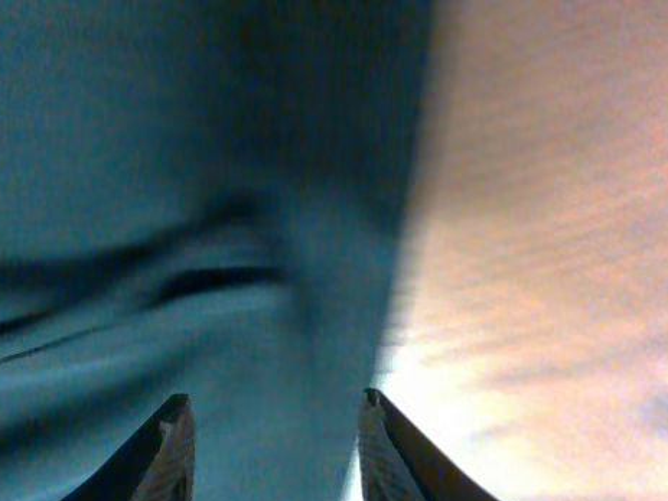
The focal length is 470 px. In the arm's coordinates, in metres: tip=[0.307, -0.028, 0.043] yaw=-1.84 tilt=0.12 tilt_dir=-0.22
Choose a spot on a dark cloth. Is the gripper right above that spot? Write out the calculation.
Dark cloth: at (111, 181)
Where the gripper would land: (274, 314)
Error right in the picture ≈ -0.047 m
Error up in the picture ≈ 0.042 m
Picture right, in the arm's axes = (cos(yaw), sin(yaw)) = (cos(-1.84), sin(-1.84)) = (-0.266, -0.964)
Picture up, in the arm's axes = (-sin(yaw), cos(yaw)) = (0.964, -0.266)
Move = error right × picture right + error up × picture up = -0.047 × (-0.266, -0.964) + 0.042 × (0.964, -0.266) = (0.053, 0.034) m
New position = tip + move = (0.307, -0.028) + (0.053, 0.034) = (0.360, 0.006) m
Distance to move = √(0.053² + 0.034²) = 0.063 m
Lined up (within 0.02 m)? 0.063 ≥ 0.02, so no
